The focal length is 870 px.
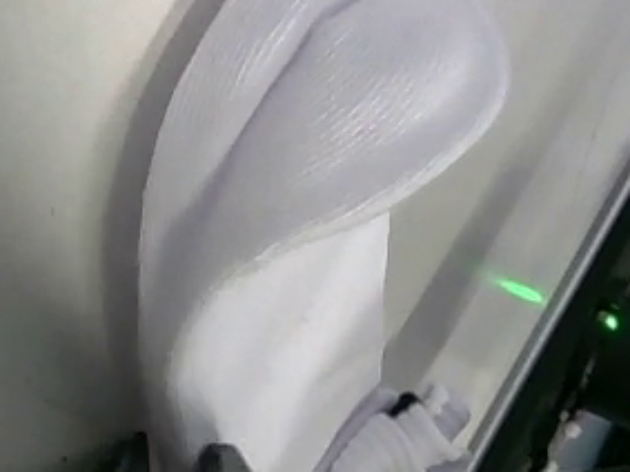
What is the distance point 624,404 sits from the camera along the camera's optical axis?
415 millimetres

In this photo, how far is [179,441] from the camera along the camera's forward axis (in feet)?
0.477

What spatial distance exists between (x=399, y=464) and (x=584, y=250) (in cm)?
23.4

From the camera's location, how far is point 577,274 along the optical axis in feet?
1.372

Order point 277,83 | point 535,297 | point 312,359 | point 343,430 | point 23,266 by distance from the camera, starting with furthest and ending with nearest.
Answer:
point 535,297 > point 343,430 > point 312,359 > point 277,83 > point 23,266

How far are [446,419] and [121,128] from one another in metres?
0.139

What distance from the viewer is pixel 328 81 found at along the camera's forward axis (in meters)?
0.134

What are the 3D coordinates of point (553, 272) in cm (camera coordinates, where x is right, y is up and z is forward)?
(9.8, -1.6, 37.9)

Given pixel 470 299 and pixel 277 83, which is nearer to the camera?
pixel 277 83

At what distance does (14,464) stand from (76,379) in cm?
1.6

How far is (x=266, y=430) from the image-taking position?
17.0 cm

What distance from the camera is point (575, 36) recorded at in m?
0.288

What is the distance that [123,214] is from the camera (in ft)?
0.409

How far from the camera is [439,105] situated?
0.457 ft

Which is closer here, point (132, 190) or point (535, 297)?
point (132, 190)

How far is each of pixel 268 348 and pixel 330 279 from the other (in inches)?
0.80

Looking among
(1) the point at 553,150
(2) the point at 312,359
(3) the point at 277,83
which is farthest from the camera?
(1) the point at 553,150

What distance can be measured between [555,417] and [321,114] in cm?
32.9

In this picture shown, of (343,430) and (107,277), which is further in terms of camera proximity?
(343,430)

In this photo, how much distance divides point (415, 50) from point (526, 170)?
0.535 feet

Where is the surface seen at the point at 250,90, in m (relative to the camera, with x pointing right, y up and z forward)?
(-0.010, 0.021, 0.131)

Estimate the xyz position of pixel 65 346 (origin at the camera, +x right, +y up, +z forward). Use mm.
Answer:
(-36, -16, 122)

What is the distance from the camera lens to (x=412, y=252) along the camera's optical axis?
231 millimetres
